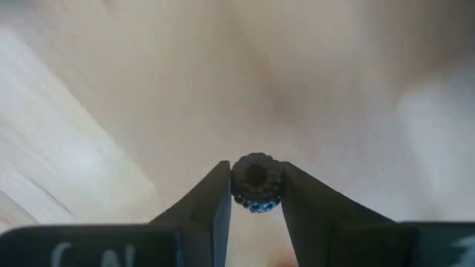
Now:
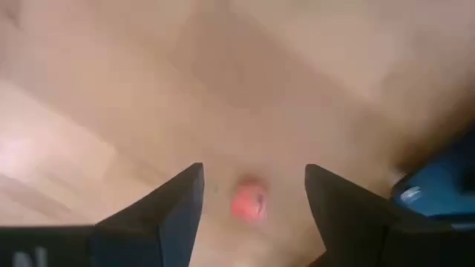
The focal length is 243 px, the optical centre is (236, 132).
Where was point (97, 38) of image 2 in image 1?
[209, 76]
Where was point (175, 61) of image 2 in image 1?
[289, 142]
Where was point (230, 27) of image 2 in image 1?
[372, 136]
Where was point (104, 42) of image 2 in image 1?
[214, 84]
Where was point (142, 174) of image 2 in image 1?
hidden
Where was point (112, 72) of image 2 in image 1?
[204, 120]
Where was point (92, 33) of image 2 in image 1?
[205, 68]
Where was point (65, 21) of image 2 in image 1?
[177, 37]
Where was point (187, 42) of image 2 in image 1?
[316, 130]
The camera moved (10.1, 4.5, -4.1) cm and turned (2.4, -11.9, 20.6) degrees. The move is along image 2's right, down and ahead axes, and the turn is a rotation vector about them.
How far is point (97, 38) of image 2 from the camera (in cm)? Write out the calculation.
Same point in image 1: (209, 76)
Lens distortion: small
Corrected for the turn = (209, 76) rotated by (-2.4, 11.9, -20.6) degrees = (243, 91)
Disparity in x = 243 - 97 = 146 px
Pixels from centre = 243 - 236 = 7 px
Depth = (focal length * move right - pixels from centre * move ahead) / disparity = (243 * 10.1 - 7 * (-4.1)) / 146 = (2454.3 - (-28.7)) / 146 = 2483 / 146 = 17.0 cm
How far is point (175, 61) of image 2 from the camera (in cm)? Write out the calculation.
Same point in image 1: (289, 142)
Lens distortion: small
Corrected for the turn = (289, 142) rotated by (-2.4, 11.9, -20.6) degrees = (346, 123)
Disparity in x = 346 - 175 = 171 px
Pixels from centre = 346 - 236 = 110 px
Depth = (focal length * move right - pixels from centre * move ahead) / disparity = (243 * 10.1 - 110 * (-4.1)) / 171 = (2454.3 - (-451)) / 171 = 2905.3 / 171 = 17.0 cm
